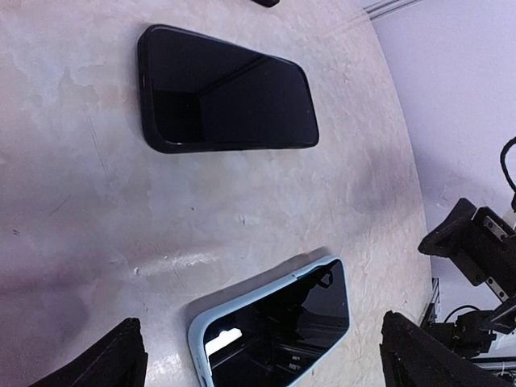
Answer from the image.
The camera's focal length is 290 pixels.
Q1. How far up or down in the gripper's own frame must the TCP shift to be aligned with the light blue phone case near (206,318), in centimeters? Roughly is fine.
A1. down 3 cm

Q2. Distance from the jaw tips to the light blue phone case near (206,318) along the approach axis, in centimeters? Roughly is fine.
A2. 3 cm

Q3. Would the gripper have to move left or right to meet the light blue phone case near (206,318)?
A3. left

